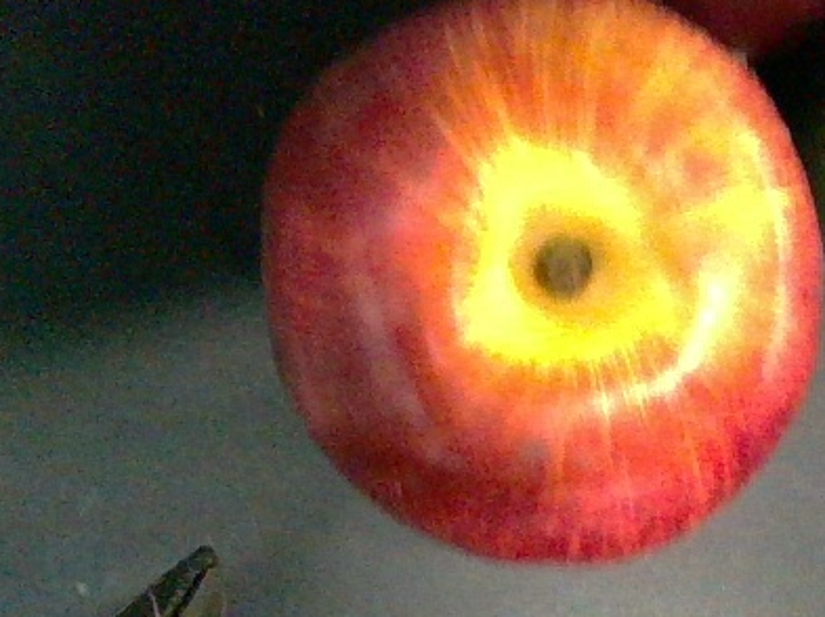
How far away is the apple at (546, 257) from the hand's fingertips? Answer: 0.041 meters
